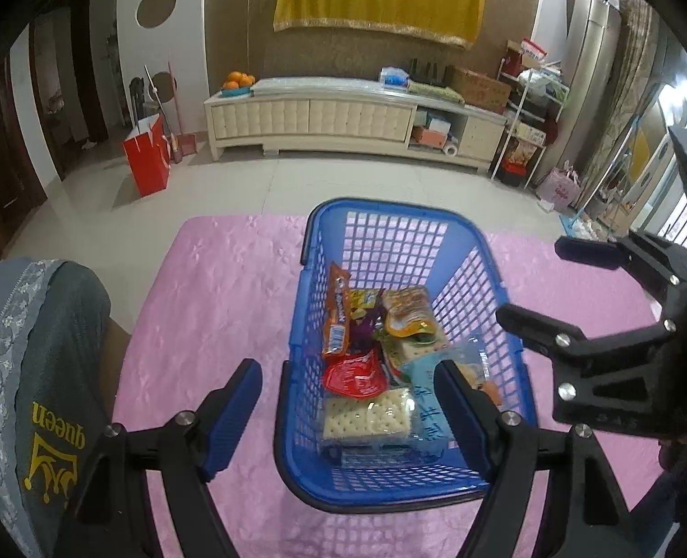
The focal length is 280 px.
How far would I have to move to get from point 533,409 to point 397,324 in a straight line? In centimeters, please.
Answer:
About 17.8 cm
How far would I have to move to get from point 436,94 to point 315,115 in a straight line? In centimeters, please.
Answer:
About 67.6 cm
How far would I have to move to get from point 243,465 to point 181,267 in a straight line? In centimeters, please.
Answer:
About 29.3 cm
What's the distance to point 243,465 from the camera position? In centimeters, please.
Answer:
About 21.9 cm
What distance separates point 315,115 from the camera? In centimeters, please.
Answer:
About 128.7 cm
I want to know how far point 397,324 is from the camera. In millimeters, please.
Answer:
About 304 mm
